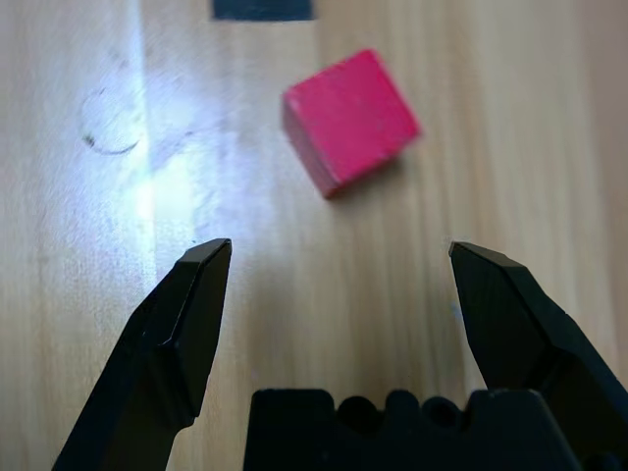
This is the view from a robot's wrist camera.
range to the red block located at (349, 119): 14.7 cm
range to the spot at pixel (88, 260): 16.9 cm
range to the spot at pixel (520, 345): 8.7 cm
